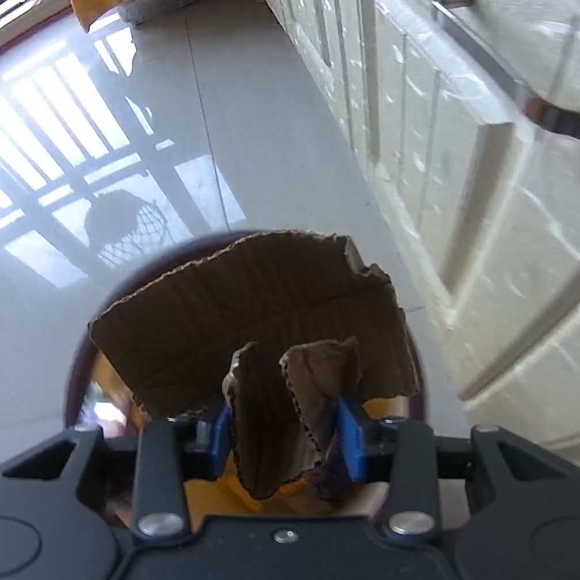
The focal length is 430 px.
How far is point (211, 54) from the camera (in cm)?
85.5
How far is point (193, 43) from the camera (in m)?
0.90
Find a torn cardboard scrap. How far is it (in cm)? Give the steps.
Pixel: (279, 323)
Opposite edges: (205, 259), (331, 437)
Size in pixels = sqrt((331 - 205)^2 + (437 - 259)^2) = 218 px
Real size: about 7.1 cm
Depth = focal length * real size / size in pixels = 430 * 7.1 / 218 = 14.0 cm
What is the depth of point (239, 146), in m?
0.71
